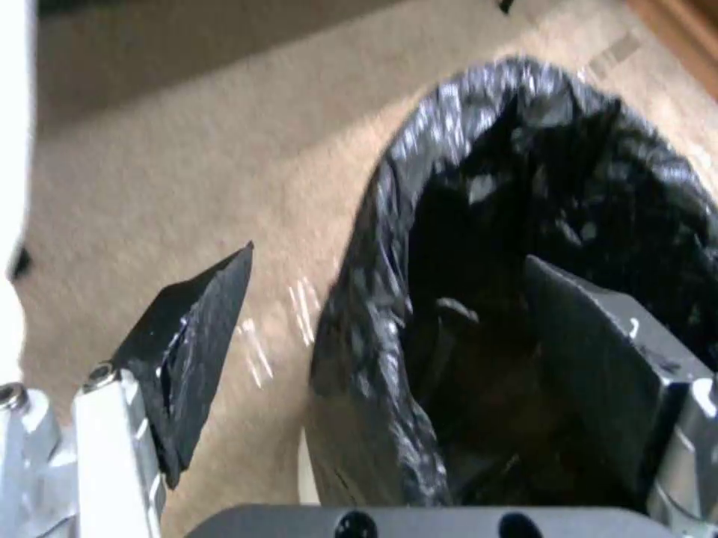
**Give me the depth of the spot at (293, 184). Use a full sentence.**
The spot at (293, 184) lies at roughly 0.47 m from the camera.

**Give me the depth of the spot at (122, 68). Use a full sentence.**
The spot at (122, 68) lies at roughly 0.45 m from the camera.

**Give me the depth of the spot at (221, 485). Use a full sentence.**
The spot at (221, 485) lies at roughly 0.33 m from the camera.

**Give me the depth of the spot at (292, 409). Use a full sentence.**
The spot at (292, 409) lies at roughly 0.37 m from the camera.

**Give me the depth of the spot at (235, 96). Use a full sentence.**
The spot at (235, 96) lies at roughly 0.49 m from the camera.

**Give me the depth of the spot at (307, 210). Use a full sentence.**
The spot at (307, 210) lies at roughly 0.46 m from the camera.

**How far is the spot at (275, 56) from me, looking through this camera? Use a full sentence.**
The spot at (275, 56) sits 0.54 m from the camera.

